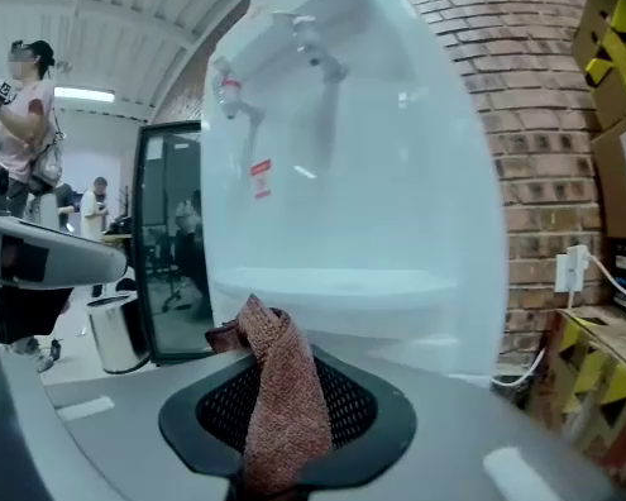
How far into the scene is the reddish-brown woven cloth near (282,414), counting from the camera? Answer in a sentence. In this image, the depth of the reddish-brown woven cloth near (282,414) is roughly 59 mm.
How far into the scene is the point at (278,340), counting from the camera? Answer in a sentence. In this image, the depth of the point at (278,340) is roughly 78 mm.
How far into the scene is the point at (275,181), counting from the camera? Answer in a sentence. In this image, the depth of the point at (275,181) is roughly 196 mm.
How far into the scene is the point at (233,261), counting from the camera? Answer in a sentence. In this image, the depth of the point at (233,261) is roughly 229 mm.
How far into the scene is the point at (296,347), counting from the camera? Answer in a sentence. In this image, the depth of the point at (296,347) is roughly 78 mm.
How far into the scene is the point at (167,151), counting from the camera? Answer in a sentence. In this image, the depth of the point at (167,151) is roughly 601 mm.
